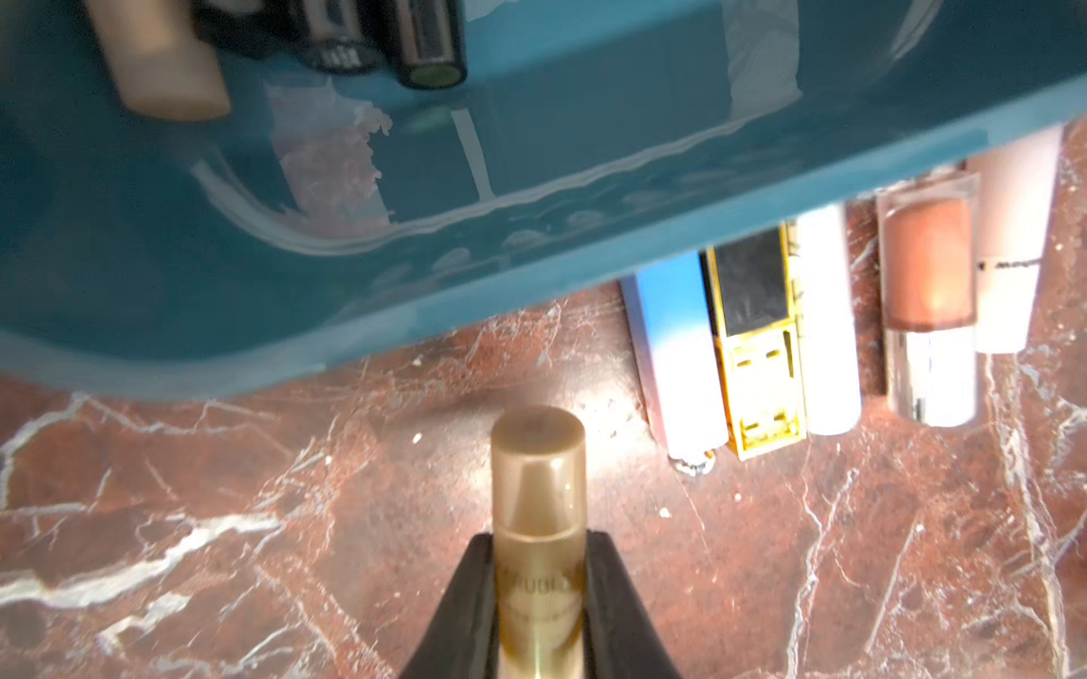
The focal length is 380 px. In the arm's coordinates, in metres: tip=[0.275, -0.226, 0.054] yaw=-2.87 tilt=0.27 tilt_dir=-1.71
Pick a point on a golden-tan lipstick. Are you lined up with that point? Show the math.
Golden-tan lipstick: pixel (539, 470)
Going straight down, the gripper lands at: (541, 552)
Gap right in the image ≈ -0.002 m
Gap up in the image ≈ 0.032 m
Image right, in the arm's axes = (cos(yaw), sin(yaw)) = (cos(-2.87), sin(-2.87)) = (-0.963, -0.268)
Image up, in the arm's axes = (-sin(yaw), cos(yaw)) = (0.268, -0.963)
Move = gap right × image right + gap up × image up = -0.002 × (-0.963, -0.268) + 0.032 × (0.268, -0.963) = (0.011, -0.030) m
Goal = tip + move = (0.275, -0.226) + (0.011, -0.030) = (0.286, -0.256) m
Distance to move = √(0.011² + (-0.030)²) = 0.032 m
Lined up (within 0.02 m)? 0.032 ≥ 0.02, so no
